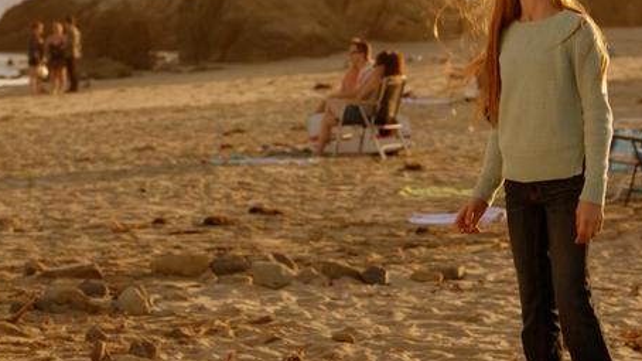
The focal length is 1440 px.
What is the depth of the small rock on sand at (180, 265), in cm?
819.5
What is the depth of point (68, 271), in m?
7.955
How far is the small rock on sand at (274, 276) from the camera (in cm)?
794.9
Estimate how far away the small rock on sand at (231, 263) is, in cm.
823.4
